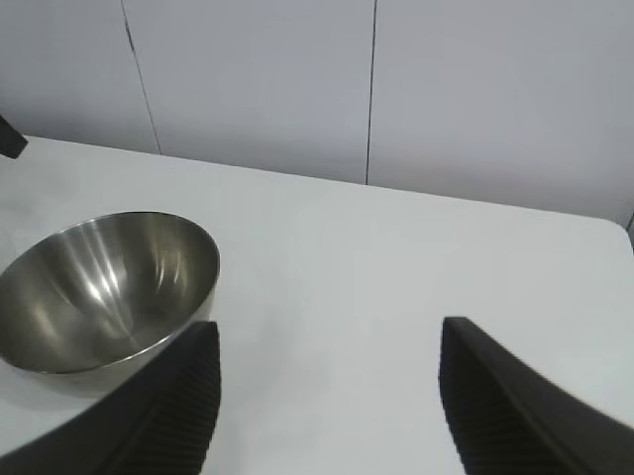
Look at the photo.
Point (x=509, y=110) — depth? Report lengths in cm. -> around 62.8 centimetres
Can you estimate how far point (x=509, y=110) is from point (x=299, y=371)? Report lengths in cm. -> around 41.5 centimetres
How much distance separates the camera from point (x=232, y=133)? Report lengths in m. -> around 0.746 metres
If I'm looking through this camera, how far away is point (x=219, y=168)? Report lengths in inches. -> around 28.8 inches
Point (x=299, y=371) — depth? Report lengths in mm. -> around 429 millimetres
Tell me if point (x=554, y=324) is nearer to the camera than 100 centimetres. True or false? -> true
